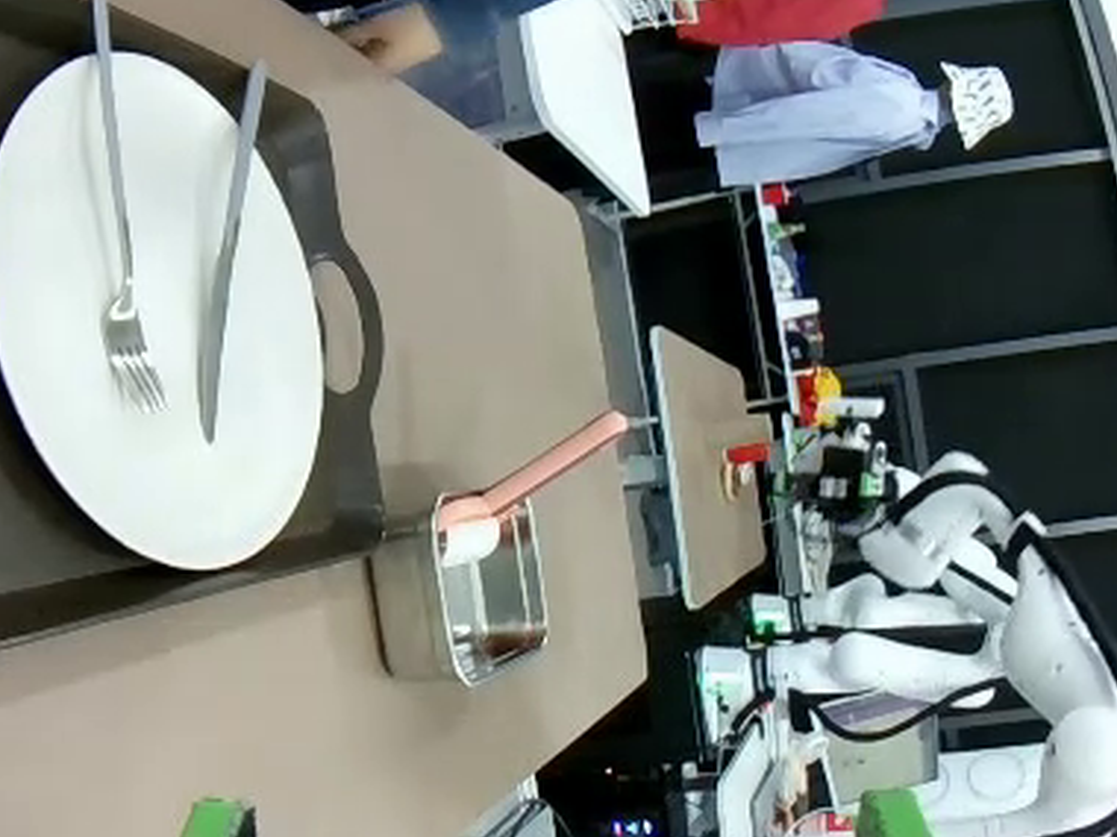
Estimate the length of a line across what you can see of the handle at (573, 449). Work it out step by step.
Actual size ≈ 10.8 cm
Edges: (488, 505), (624, 417)
Apparent size = √((624 − 488)² + (505 − 417)²) = 162 px
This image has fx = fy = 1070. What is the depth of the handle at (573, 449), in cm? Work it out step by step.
Distance from the camera = focal length × actual size / apparent size = 1070 × 10.8 / 162 = 71.3 cm
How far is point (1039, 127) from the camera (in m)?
4.136
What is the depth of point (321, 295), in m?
0.665
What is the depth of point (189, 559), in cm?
47.3
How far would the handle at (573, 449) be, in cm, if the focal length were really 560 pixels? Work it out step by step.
Distance from the camera = focal length × actual size / apparent size = 560 × 10.8 / 162 = 37.3 cm
